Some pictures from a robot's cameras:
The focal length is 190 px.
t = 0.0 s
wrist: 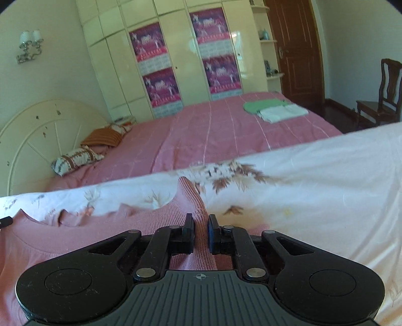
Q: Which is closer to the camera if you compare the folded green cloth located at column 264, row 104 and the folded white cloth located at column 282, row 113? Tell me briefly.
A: Going with the folded white cloth.
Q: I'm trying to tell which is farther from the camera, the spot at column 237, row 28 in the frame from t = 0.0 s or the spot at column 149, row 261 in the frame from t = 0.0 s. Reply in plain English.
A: The spot at column 237, row 28 in the frame from t = 0.0 s, by depth.
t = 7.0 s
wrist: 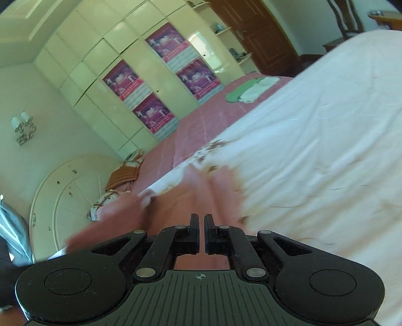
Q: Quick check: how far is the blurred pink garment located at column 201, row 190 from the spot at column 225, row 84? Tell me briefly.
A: Roughly 224 centimeters.
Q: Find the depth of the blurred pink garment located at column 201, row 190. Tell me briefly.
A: 30 centimeters, roughly.
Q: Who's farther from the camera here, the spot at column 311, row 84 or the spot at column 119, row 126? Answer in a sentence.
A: It's the spot at column 119, row 126.
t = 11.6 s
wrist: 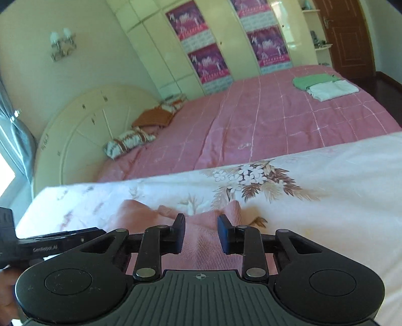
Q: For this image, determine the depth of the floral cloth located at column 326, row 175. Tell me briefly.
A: Somewhere near 21 centimeters.
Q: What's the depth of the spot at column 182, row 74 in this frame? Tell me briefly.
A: Around 208 centimeters.
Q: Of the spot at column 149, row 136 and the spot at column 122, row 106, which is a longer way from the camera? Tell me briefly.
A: The spot at column 122, row 106, I'd say.
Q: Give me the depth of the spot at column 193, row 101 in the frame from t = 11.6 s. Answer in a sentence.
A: Its depth is about 179 centimeters.
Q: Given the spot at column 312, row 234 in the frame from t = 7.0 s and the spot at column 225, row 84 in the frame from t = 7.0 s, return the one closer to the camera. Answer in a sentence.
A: The spot at column 312, row 234 in the frame from t = 7.0 s sits closer.
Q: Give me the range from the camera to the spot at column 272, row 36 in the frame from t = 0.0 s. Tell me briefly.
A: 194 centimeters or so.
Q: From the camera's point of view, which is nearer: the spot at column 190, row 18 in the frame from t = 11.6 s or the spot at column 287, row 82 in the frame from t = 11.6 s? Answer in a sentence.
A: The spot at column 287, row 82 in the frame from t = 11.6 s sits closer.
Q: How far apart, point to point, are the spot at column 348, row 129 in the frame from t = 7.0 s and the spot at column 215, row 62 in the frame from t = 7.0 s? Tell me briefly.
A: 228 centimeters or so.
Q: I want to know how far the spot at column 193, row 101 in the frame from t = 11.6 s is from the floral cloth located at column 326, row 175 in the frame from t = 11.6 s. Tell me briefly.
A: About 176 centimeters, straight-line.
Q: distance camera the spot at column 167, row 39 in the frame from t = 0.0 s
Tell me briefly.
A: 171 centimeters, roughly.
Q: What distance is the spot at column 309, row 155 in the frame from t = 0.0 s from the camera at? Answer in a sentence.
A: That's 25 centimeters.
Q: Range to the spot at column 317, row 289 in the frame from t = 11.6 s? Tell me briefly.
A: Approximately 4 centimeters.
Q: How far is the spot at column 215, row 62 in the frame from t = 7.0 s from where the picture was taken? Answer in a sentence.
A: I'd estimate 204 centimeters.
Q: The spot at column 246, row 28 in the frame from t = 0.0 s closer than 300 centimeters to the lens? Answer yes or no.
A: Yes.
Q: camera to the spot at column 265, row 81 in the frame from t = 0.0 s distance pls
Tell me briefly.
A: About 199 centimeters.
